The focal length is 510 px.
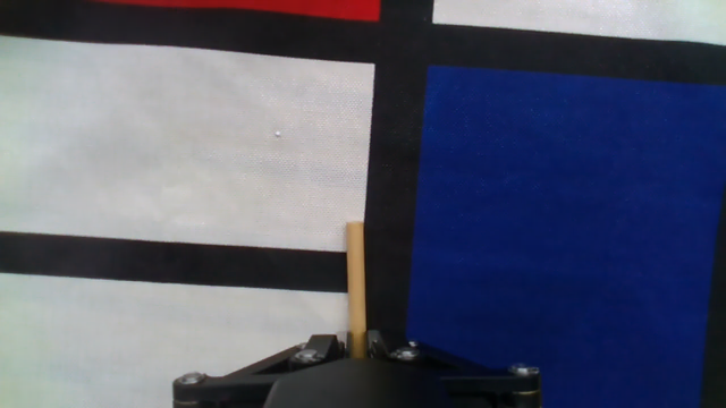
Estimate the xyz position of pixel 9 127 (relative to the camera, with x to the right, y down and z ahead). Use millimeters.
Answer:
(-177, -36, 255)

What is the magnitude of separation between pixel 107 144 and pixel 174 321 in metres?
0.095

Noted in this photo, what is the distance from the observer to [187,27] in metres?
0.256

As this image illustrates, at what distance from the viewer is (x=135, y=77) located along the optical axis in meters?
0.256

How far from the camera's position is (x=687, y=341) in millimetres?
273

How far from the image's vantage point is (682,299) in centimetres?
27.2

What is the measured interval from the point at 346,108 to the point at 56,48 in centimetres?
14.6

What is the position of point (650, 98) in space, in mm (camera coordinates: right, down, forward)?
(146, -52, 265)

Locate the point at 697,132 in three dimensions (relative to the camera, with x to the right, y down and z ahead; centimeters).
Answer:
(17.1, -3.5, 26.7)

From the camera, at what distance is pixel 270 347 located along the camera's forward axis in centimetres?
26.5

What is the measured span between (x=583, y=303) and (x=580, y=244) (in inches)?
1.23

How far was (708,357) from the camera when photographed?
0.274 m

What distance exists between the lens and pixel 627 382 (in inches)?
10.75

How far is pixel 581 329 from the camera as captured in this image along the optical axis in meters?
0.271

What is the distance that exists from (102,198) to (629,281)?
10.79 inches

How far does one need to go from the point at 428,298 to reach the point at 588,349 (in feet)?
0.292

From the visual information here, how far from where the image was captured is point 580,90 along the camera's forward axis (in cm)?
26.4

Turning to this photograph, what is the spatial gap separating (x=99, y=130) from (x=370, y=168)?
137 millimetres
